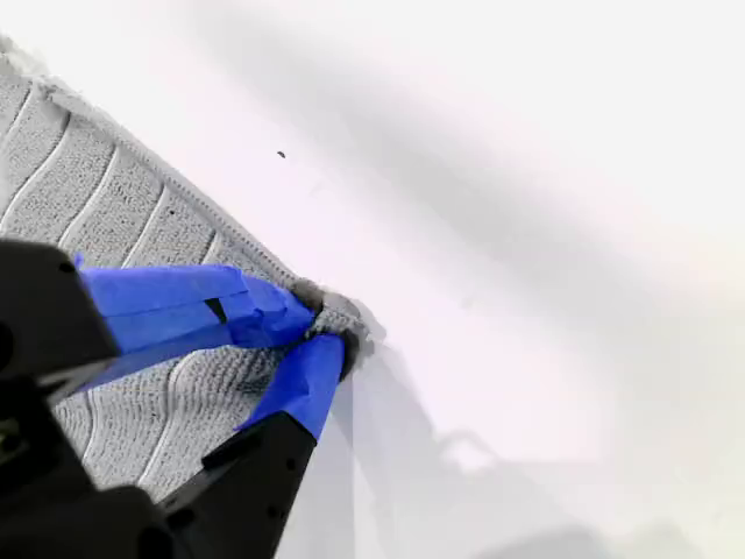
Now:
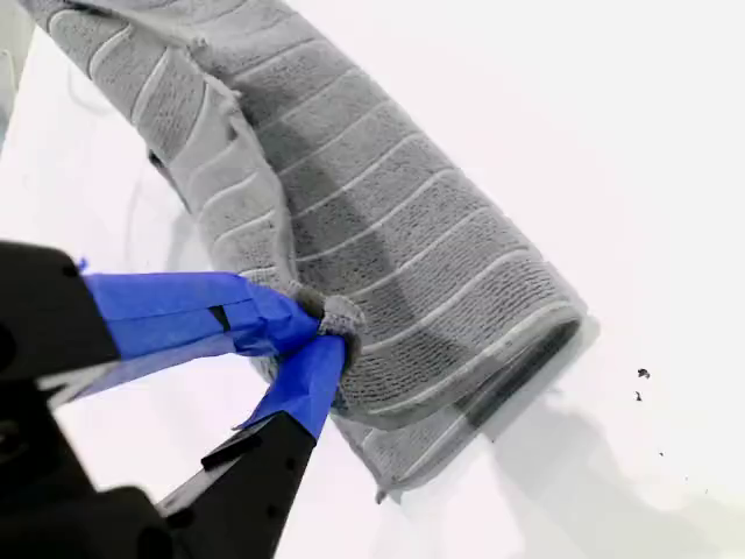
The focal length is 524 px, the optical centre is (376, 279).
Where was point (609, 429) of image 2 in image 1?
out of view
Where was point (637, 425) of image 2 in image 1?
out of view
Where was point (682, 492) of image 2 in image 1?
out of view
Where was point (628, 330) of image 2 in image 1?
out of view
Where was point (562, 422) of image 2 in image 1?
out of view
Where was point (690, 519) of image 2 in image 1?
out of view
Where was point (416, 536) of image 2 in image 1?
out of view
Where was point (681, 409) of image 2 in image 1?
out of view
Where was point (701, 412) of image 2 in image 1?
out of view
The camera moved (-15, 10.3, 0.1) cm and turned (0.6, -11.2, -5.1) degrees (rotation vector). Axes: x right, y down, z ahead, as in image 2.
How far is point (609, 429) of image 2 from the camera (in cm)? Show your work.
In image 1: out of view, so can't triangulate
Depth by eye ≈ 19.7 cm
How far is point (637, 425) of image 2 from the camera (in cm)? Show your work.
In image 1: out of view, so can't triangulate
Depth by eye ≈ 19.1 cm
